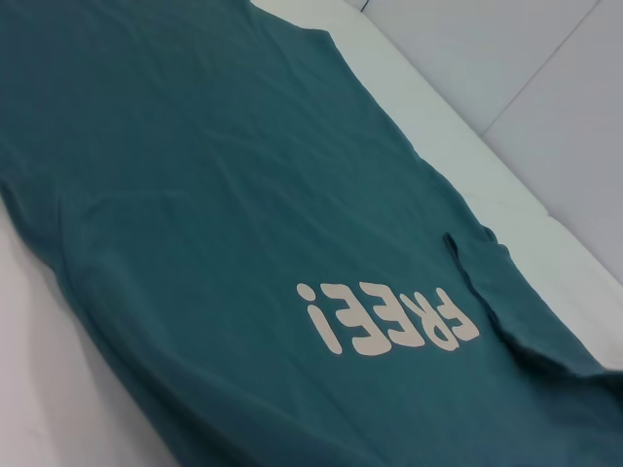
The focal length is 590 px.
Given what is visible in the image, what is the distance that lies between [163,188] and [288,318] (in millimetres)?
105

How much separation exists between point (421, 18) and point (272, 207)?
834mm

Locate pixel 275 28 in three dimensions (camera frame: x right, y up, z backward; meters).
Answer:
(-0.035, 0.255, -0.726)

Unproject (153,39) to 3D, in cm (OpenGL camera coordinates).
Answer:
(-12.4, 16.3, -49.0)

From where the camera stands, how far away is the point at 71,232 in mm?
273

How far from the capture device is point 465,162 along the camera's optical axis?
82.2cm

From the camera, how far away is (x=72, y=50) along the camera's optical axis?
0.399 meters

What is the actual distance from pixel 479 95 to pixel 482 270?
556mm

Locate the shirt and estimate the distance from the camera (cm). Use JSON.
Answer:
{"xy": [196, 195], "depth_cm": 35.9}

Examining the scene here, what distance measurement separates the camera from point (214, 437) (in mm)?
233

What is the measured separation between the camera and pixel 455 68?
1.048m

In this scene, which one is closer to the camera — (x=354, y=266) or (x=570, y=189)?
(x=354, y=266)

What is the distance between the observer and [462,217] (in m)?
0.613

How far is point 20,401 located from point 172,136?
22.6 centimetres

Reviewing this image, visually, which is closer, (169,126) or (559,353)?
(169,126)

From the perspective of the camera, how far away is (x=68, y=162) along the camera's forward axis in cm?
31.0

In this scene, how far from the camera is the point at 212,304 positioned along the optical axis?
0.295m

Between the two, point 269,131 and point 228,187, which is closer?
point 228,187
